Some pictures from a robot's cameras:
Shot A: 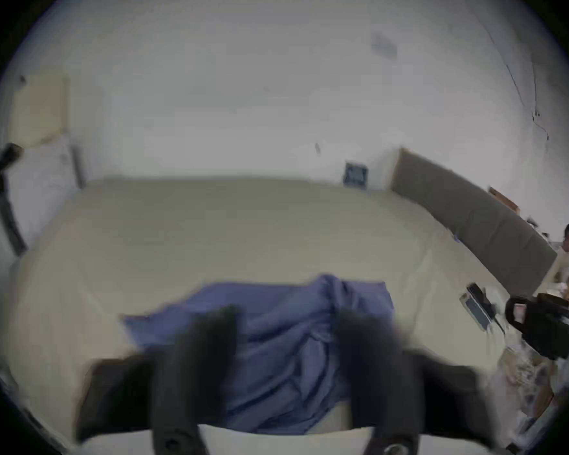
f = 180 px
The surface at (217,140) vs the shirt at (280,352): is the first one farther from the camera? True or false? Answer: true
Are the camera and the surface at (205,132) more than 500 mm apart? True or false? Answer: true
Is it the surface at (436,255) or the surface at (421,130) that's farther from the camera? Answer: the surface at (421,130)
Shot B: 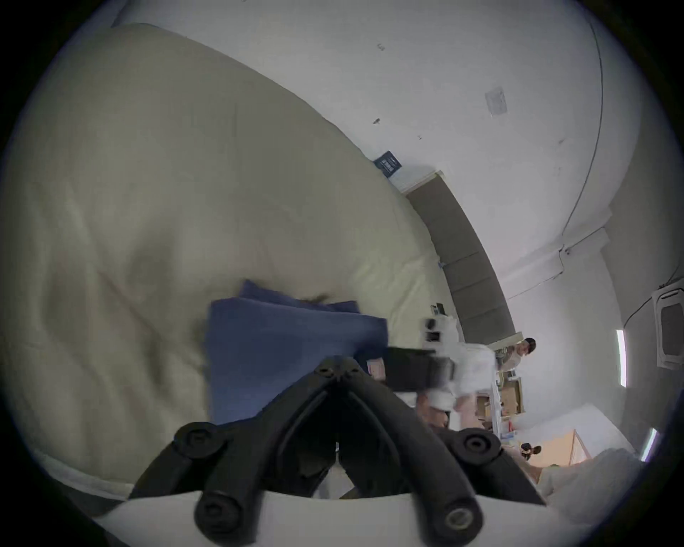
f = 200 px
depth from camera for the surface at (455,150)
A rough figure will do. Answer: 1093 mm
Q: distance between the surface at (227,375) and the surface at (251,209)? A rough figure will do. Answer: 197 mm
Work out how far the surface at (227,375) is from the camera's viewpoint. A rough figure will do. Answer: 139 mm
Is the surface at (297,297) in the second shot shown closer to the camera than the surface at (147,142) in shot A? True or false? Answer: true
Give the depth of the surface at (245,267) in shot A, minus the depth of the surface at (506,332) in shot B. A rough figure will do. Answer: -350 mm
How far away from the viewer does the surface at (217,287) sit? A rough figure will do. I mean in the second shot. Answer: 170 mm
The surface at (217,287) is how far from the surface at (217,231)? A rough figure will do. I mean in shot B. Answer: 63 mm
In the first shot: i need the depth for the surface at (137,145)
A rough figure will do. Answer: 770 mm
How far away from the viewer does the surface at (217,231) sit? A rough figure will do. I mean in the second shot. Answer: 189 mm
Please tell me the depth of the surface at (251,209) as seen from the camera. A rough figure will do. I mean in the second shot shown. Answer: 238 mm
